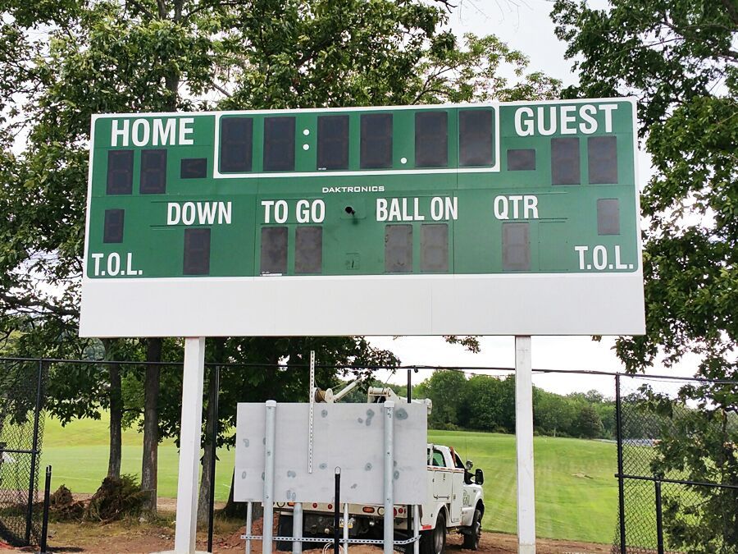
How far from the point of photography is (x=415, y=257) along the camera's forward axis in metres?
11.3

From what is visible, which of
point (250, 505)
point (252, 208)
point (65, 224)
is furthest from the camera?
point (65, 224)

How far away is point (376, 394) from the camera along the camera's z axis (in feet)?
41.2

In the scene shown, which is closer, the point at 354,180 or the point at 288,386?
the point at 354,180

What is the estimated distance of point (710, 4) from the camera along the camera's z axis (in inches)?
759

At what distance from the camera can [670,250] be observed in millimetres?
17328

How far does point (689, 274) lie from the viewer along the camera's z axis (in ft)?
53.4

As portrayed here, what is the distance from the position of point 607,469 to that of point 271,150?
25.5 metres

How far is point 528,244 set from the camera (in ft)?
36.8

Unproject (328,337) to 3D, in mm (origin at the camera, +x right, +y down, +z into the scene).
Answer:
(-985, 1472, 18344)

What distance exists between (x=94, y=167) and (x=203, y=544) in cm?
753

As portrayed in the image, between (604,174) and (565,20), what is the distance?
12.2 meters

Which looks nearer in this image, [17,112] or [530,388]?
[530,388]

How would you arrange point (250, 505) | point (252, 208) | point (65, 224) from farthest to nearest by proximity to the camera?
point (65, 224)
point (252, 208)
point (250, 505)

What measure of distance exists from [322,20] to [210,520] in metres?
12.0

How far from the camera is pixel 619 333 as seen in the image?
35.8ft

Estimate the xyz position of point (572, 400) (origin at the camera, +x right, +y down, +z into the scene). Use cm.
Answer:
(885, 538, 3284)

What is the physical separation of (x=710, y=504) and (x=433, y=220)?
24.9 feet

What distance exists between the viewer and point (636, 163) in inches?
442

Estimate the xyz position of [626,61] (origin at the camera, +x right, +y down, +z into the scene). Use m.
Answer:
(6.84, -5.70, 20.06)

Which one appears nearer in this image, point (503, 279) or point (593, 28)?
point (503, 279)

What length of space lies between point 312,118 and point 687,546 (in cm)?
988

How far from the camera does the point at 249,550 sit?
10250 millimetres
